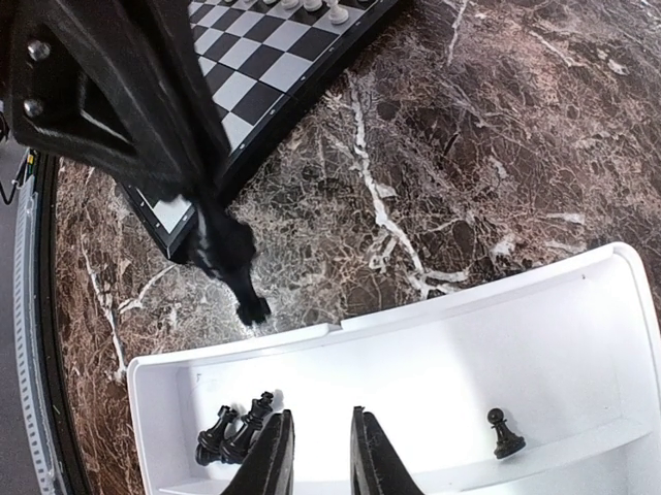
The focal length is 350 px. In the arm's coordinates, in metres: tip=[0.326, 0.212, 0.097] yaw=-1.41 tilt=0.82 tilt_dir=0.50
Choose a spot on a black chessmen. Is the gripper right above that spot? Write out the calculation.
Black chessmen: at (210, 440)
Where the gripper would land: (377, 397)
Gap right in the picture ≈ -0.096 m
Gap up in the picture ≈ -0.031 m
Picture right, in the arm's axes = (cos(yaw), sin(yaw)) = (cos(-1.41), sin(-1.41)) = (0.160, -0.987)
Picture up, in the arm's axes = (-sin(yaw), cos(yaw)) = (0.987, 0.160)
Move = gap right * picture right + gap up * picture up = -0.096 * (0.160, -0.987) + (-0.031) * (0.987, 0.160) = (-0.046, 0.090) m
Target = tip + move = (0.326, 0.212) + (-0.046, 0.090) = (0.280, 0.302) m
Distance to move = sqrt((-0.046)^2 + 0.090^2) = 0.101 m
Lined up (within 0.02 m)? 0.101 >= 0.02, so no
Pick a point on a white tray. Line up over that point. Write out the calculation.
White tray: at (552, 344)
Where the gripper would land: (377, 397)
Gap right in the picture ≈ 0.089 m
Gap up in the picture ≈ 0.020 m
Picture right, in the arm's axes = (cos(yaw), sin(yaw)) = (cos(-1.41), sin(-1.41)) = (0.160, -0.987)
Picture up, in the arm's axes = (-sin(yaw), cos(yaw)) = (0.987, 0.160)
Move = gap right * picture right + gap up * picture up = 0.089 * (0.160, -0.987) + 0.020 * (0.987, 0.160) = (0.034, -0.085) m
Target = tip + move = (0.326, 0.212) + (0.034, -0.085) = (0.360, 0.127) m
Distance to move = sqrt(0.034^2 + (-0.085)^2) = 0.092 m
Lined up before the move (within 0.02 m)? 0.092 >= 0.02, so no
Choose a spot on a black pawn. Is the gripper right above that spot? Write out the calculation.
Black pawn: at (510, 442)
Where the gripper would land: (377, 397)
Gap right in the picture ≈ 0.066 m
Gap up in the picture ≈ -0.025 m
Picture right, in the arm's axes = (cos(yaw), sin(yaw)) = (cos(-1.41), sin(-1.41)) = (0.160, -0.987)
Picture up, in the arm's axes = (-sin(yaw), cos(yaw)) = (0.987, 0.160)
Move = gap right * picture right + gap up * picture up = 0.066 * (0.160, -0.987) + (-0.025) * (0.987, 0.160) = (-0.014, -0.069) m
Target = tip + move = (0.326, 0.212) + (-0.014, -0.069) = (0.312, 0.143) m
Distance to move = sqrt((-0.014)^2 + (-0.069)^2) = 0.070 m
Lined up (within 0.02 m)? 0.070 >= 0.02, so no
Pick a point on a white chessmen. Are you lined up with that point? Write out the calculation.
White chessmen: at (338, 14)
Where the gripper would land: (377, 397)
Gap right in the picture ≈ -0.008 m
Gap up in the picture ≈ 0.262 m
Picture right, in the arm's axes = (cos(yaw), sin(yaw)) = (cos(-1.41), sin(-1.41)) = (0.160, -0.987)
Picture up, in the arm's axes = (-sin(yaw), cos(yaw)) = (0.987, 0.160)
Move = gap right * picture right + gap up * picture up = -0.008 * (0.160, -0.987) + 0.262 * (0.987, 0.160) = (0.257, 0.050) m
Target = tip + move = (0.326, 0.212) + (0.257, 0.050) = (0.583, 0.262) m
Distance to move = sqrt(0.257^2 + 0.050^2) = 0.262 m
Lined up (within 0.02 m)? 0.262 >= 0.02, so no
